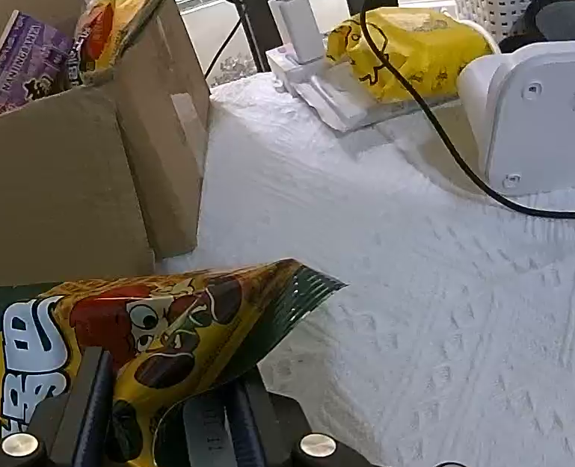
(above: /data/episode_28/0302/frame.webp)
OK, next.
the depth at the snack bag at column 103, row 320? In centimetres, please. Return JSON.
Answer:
{"estimate_cm": 12.3}
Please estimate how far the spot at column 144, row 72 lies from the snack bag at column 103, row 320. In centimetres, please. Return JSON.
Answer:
{"estimate_cm": 16.4}
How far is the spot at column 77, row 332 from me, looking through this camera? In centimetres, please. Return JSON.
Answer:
{"estimate_cm": 12.6}
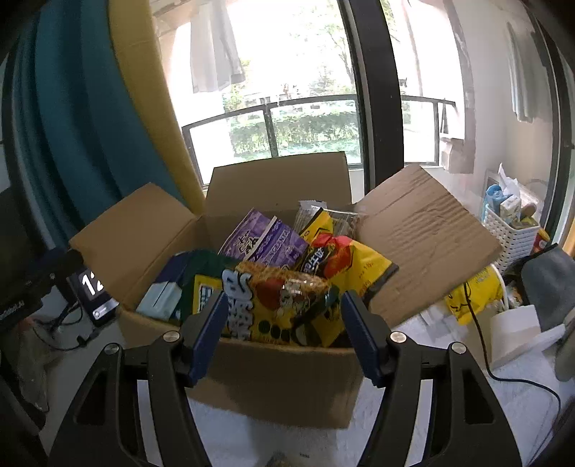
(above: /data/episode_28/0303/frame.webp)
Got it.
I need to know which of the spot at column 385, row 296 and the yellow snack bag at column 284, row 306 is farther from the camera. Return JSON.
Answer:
{"estimate": "yellow snack bag at column 284, row 306"}
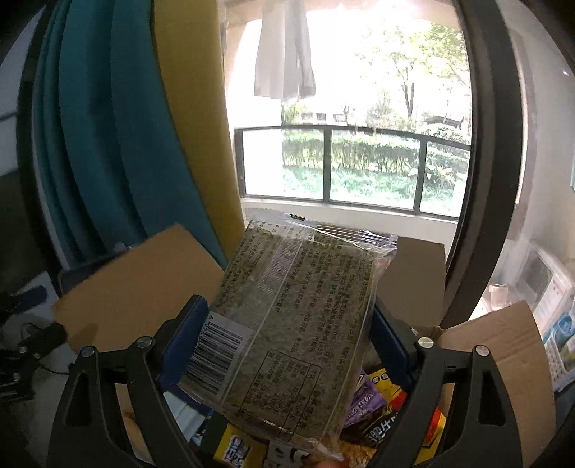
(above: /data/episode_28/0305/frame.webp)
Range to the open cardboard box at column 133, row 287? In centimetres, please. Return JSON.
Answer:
{"estimate_cm": 18.8}
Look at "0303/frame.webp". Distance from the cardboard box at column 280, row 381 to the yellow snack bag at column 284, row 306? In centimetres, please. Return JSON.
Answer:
{"estimate_cm": 7.1}
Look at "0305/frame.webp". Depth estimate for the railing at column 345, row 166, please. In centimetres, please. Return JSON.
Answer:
{"estimate_cm": 158.9}
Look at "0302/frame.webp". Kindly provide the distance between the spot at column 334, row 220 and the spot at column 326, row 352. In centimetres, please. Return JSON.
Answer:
{"estimate_cm": 9.0}
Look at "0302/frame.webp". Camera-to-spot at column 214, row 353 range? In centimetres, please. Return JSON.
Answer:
{"estimate_cm": 10.4}
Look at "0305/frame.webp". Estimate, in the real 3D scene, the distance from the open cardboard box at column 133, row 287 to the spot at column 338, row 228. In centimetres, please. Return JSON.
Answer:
{"estimate_cm": 20.7}
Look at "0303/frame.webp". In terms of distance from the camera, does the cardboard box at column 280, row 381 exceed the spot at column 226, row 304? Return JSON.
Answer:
{"estimate": true}
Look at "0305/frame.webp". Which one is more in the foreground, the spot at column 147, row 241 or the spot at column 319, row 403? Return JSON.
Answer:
{"estimate": "spot at column 319, row 403"}
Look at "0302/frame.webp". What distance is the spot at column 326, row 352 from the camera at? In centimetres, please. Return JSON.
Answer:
{"estimate_cm": 21.3}
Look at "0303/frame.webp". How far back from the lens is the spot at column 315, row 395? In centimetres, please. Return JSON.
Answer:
{"estimate_cm": 15.0}
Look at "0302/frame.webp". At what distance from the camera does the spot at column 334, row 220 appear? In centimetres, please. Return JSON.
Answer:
{"estimate_cm": 27.7}
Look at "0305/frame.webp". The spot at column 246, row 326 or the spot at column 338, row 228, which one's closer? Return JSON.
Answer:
{"estimate": "spot at column 246, row 326"}
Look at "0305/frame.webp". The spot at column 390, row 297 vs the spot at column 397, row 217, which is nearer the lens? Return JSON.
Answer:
{"estimate": "spot at column 390, row 297"}
